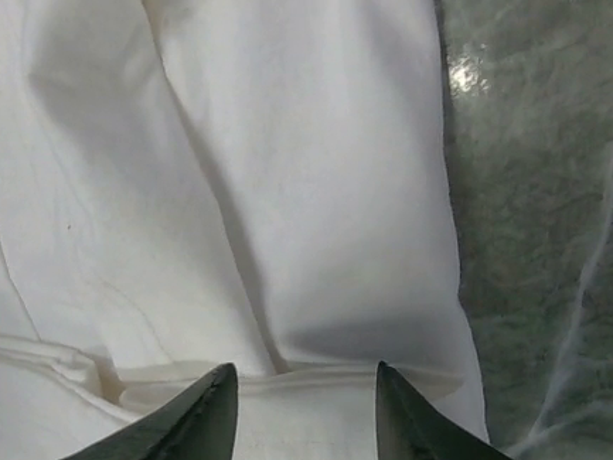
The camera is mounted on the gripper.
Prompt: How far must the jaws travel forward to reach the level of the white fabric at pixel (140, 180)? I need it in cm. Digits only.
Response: 4.8

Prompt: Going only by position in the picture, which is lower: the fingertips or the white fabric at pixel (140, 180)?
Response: the fingertips

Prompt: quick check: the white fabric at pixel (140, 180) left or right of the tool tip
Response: left

